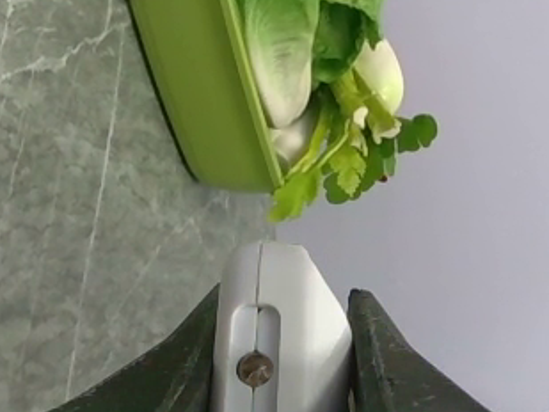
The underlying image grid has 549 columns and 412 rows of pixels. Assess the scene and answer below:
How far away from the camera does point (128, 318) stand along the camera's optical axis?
0.434 metres

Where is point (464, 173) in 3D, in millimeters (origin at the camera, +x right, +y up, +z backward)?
(228, 39, -820)

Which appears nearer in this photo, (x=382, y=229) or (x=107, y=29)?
(x=107, y=29)

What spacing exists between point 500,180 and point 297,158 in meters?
0.360

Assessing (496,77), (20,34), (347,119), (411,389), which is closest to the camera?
(411,389)

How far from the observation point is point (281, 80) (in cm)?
50.1

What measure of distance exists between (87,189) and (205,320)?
306 mm

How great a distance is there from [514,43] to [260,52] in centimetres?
47.1

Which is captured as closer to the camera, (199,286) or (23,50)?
(23,50)

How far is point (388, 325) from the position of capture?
0.118 metres

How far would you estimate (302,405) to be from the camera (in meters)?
0.096

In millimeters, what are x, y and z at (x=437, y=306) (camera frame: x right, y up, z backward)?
(192, -118, -803)

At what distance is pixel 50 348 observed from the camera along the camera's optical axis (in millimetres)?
348

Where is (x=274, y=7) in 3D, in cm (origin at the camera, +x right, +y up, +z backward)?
(0.1, 13.3, -47.2)

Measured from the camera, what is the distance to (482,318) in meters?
0.788

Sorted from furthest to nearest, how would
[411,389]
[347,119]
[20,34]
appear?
[347,119]
[20,34]
[411,389]

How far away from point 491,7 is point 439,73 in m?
0.104

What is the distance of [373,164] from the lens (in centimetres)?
58.4

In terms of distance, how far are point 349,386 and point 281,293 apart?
0.71 inches

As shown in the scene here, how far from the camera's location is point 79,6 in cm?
42.9

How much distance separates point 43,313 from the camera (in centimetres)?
34.7

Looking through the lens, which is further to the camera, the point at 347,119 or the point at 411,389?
the point at 347,119

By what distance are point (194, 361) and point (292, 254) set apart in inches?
0.86
